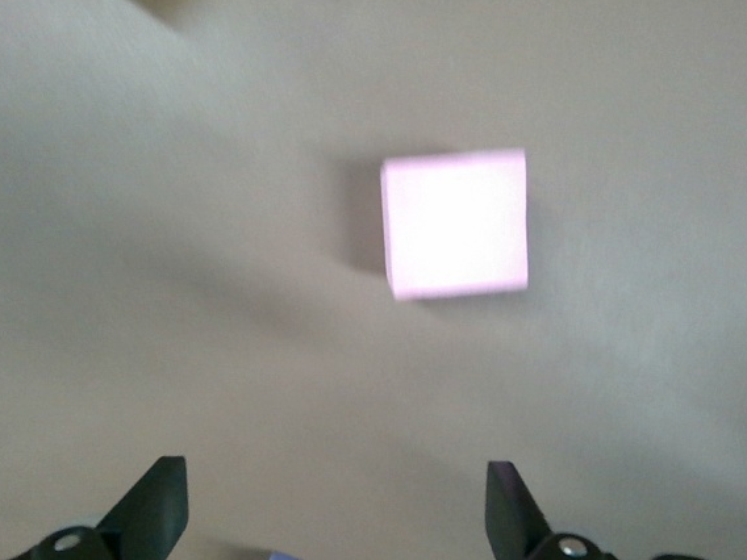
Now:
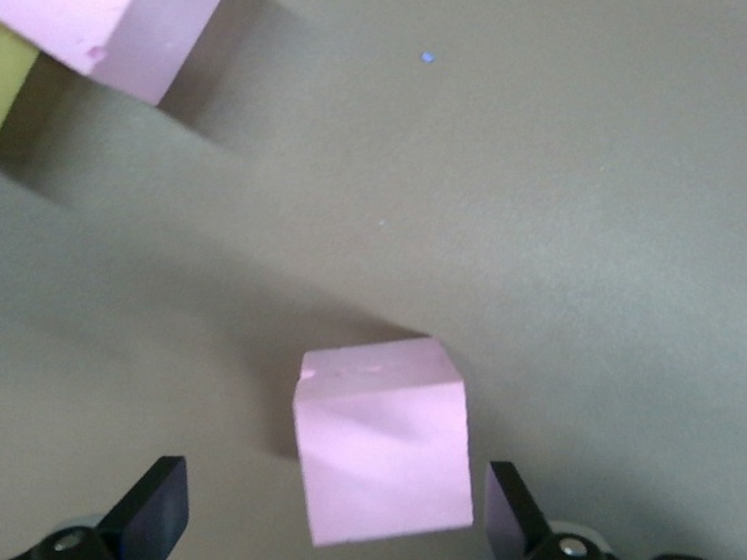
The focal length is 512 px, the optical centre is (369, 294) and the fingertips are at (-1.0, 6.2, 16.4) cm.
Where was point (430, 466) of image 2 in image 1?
[495, 230]
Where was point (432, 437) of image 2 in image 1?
[497, 204]
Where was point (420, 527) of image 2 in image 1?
[483, 284]
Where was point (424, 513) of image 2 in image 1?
[487, 271]
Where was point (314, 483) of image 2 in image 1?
[397, 234]
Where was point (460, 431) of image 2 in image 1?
[521, 202]
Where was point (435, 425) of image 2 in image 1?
[500, 194]
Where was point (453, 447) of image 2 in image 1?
[514, 215]
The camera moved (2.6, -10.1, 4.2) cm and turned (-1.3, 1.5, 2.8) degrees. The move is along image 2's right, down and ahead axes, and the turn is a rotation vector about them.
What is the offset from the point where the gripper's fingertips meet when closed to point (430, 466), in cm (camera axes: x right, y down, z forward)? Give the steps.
In image 1: (495, 230)
Lens distortion: small
Corrected for the turn = (495, 230) rotated by (1.3, -1.5, -2.8) degrees = (478, 213)
Shift in y = 213 - 466 = -253 px
Pixels from centre = 213 - 294 = -81 px
Depth = (focal length · move down - pixels from centre · move ahead) / shift = (512 · (-10.1) - (-81) · 4.2) / (-253) = (-5171.2 - (-340.2)) / (-253) = -4831 / (-253) = 19.1 cm
Right of the camera = (x - centre x) · depth / focal length = (430 - 369) · 19.1 / 512 = 2.3 cm
Down from the camera = (y - centre y) · depth / focal length = (466 - 294) · 19.1 / 512 = 6.4 cm
Offset = (right, down, depth) - fingertips = (2.3, 6.4, 19.1) - (-1.0, 6.2, 16.4) = (3.3, 0.2, 2.7) cm
Between the fingers? no
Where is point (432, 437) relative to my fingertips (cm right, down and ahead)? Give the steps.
In image 1: (497, 204)
Lens distortion: small
Corrected for the turn = (497, 204) rotated by (1.3, -1.5, -2.8) degrees = (479, 187)
Shift in y = 187 - 437 = -250 px
Pixels from centre = 187 - 294 = -107 px
Depth = (focal length · move down - pixels from centre · move ahead) / shift = (512 · (-10.1) - (-107) · 4.2) / (-250) = (-5171.2 - (-449.4)) / (-250) = -4721.8 / (-250) = 18.9 cm
Right of the camera = (x - centre x) · depth / focal length = (432 - 369) · 18.9 / 512 = 2.3 cm
Down from the camera = (y - centre y) · depth / focal length = (437 - 294) · 18.9 / 512 = 5.3 cm
Offset = (right, down, depth) - fingertips = (2.3, 5.3, 18.9) - (-1.0, 6.2, 16.4) = (3.3, -0.9, 2.5) cm
Between the fingers? no
